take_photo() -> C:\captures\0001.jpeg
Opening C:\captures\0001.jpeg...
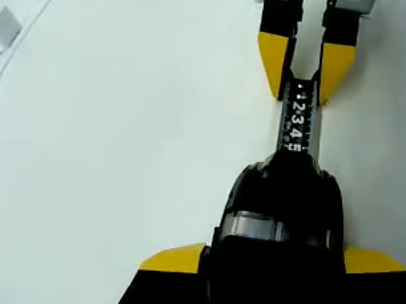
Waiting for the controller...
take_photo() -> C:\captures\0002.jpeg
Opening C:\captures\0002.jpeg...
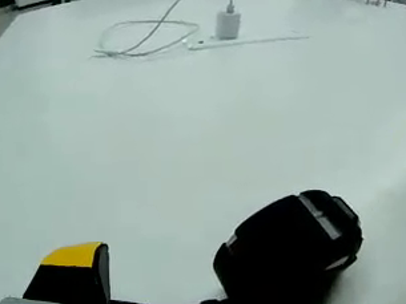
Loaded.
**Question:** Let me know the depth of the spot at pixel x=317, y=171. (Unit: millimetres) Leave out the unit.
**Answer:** 263

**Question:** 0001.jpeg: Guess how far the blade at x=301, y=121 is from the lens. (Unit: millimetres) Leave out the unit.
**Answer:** 174

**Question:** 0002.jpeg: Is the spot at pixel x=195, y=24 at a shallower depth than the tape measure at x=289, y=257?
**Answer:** No

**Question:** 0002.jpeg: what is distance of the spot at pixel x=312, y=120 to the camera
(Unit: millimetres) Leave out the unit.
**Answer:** 328

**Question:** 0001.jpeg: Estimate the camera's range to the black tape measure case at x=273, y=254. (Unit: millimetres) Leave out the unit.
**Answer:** 79

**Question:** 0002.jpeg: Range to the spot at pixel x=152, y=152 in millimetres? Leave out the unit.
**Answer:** 286

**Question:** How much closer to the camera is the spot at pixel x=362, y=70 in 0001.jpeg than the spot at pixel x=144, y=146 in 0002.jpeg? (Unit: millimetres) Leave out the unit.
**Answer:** 105

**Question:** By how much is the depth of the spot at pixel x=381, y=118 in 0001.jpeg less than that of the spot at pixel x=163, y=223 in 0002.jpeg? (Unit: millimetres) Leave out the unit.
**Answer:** 56

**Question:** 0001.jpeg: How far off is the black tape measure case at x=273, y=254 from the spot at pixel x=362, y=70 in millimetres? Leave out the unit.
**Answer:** 176

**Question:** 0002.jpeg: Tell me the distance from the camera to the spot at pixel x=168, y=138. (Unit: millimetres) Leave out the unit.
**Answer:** 302

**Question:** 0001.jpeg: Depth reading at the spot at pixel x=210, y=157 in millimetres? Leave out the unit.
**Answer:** 191

